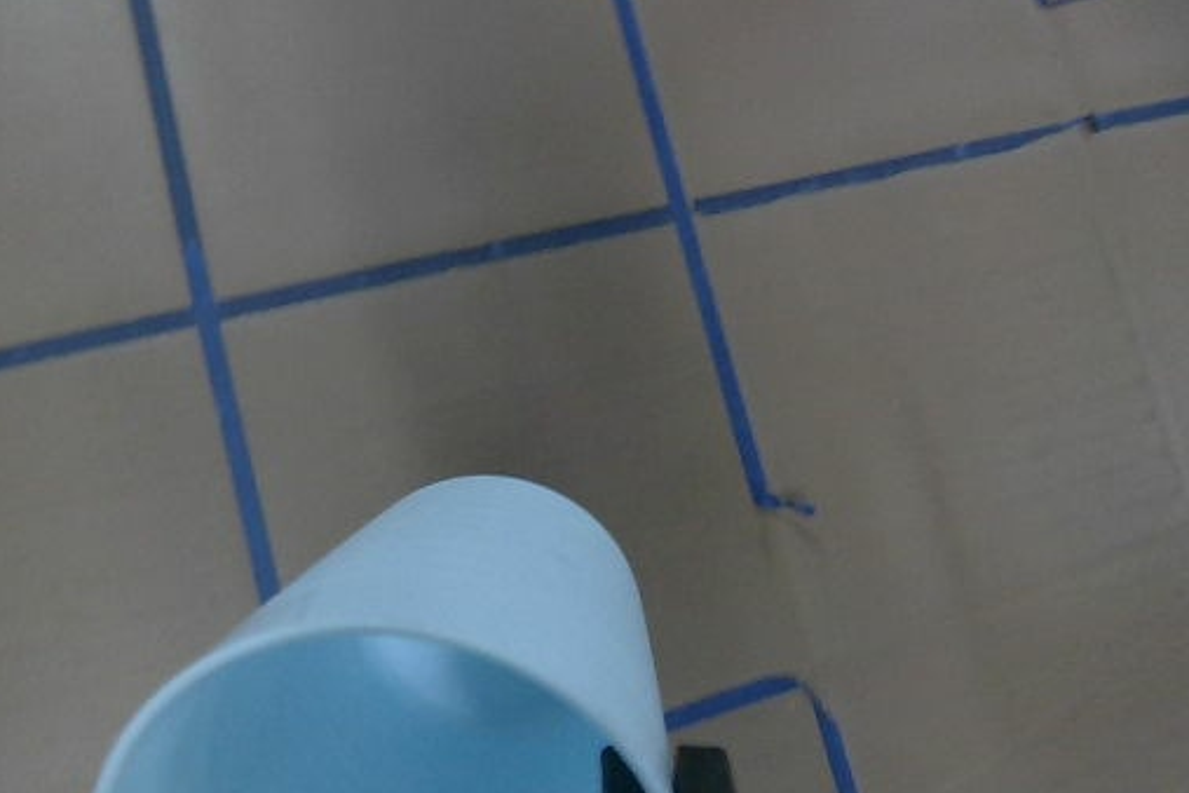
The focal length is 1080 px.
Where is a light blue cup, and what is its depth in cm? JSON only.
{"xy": [388, 744], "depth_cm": 18.6}
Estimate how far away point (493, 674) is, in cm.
19.7
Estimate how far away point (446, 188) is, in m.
0.50
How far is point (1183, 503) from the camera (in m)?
0.56
